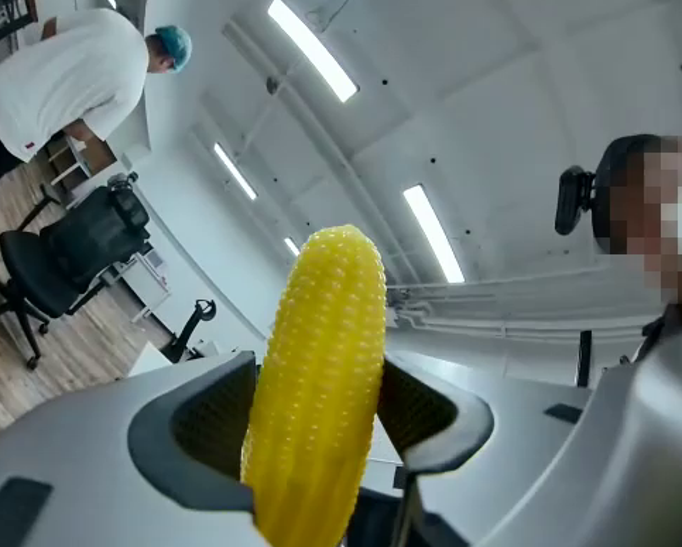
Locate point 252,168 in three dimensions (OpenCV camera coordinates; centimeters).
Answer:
(-167.4, -198.5, 352.0)

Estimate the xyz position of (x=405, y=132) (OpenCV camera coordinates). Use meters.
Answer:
(0.836, -1.682, 2.233)

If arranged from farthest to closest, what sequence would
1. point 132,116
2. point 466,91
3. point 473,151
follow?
point 132,116, point 473,151, point 466,91

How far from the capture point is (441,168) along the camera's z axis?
2.36 metres

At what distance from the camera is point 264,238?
4945 mm

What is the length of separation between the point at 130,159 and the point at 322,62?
4.73 m

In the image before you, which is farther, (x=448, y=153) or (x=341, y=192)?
(x=341, y=192)

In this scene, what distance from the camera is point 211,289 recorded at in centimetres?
413.4

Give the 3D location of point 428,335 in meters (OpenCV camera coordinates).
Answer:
(1.457, 1.045, 3.474)

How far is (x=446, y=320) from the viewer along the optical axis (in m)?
2.82

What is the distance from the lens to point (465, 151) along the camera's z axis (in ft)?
6.79

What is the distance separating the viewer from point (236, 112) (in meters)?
2.91

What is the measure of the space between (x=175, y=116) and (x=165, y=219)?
2.19m

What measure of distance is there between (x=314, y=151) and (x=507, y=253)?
3168mm

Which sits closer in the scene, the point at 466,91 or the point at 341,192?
the point at 466,91

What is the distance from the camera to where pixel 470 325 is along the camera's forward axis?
8.261ft

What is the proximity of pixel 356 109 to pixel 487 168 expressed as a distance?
1762 millimetres

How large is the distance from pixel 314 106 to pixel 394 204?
1856 mm

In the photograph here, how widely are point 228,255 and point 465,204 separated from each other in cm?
459.3

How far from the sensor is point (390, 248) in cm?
348.3

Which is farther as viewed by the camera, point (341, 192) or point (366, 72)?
point (341, 192)

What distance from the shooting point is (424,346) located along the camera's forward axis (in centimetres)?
335.8

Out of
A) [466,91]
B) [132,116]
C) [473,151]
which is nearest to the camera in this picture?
[466,91]
